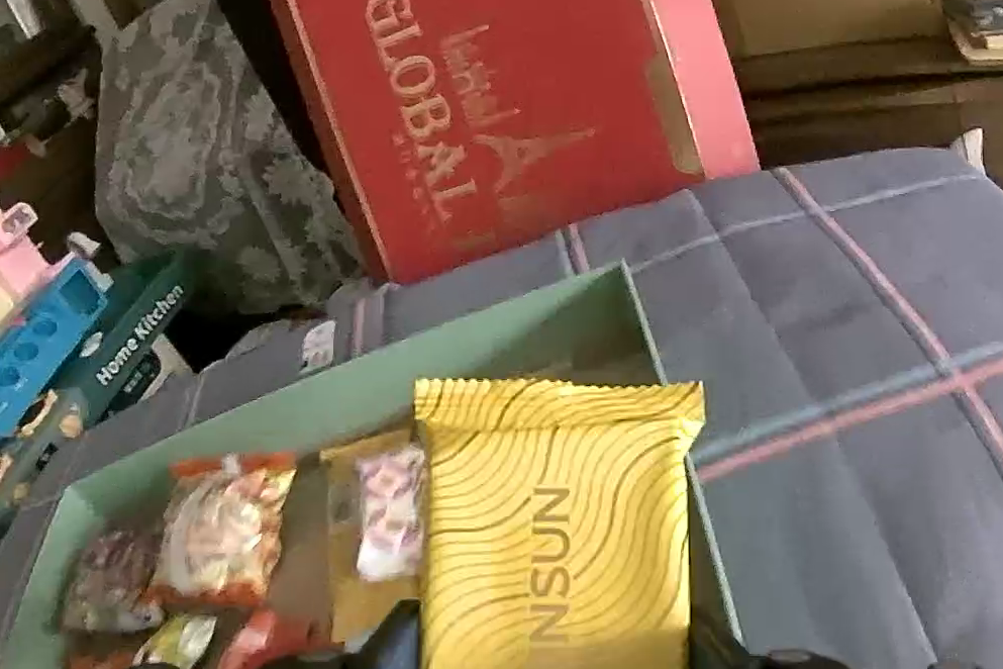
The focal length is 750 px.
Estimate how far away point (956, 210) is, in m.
0.394
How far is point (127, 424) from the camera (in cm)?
57.0
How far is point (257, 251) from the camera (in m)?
1.002
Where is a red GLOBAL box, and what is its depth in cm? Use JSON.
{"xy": [504, 46], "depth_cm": 51.0}
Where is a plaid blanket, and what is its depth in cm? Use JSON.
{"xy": [979, 420], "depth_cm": 28.5}
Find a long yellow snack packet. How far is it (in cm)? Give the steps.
Position in the image: (555, 572)
Edge pixels: (421, 608), (689, 616)
Size in pixels = √((689 − 421)² + (616 − 608)²) = 268 px
Physical size ≈ 4.9 cm
Distance from the camera = focal length × physical size ÷ size in pixels = 750 × 4.9 ÷ 268 = 13.7 cm
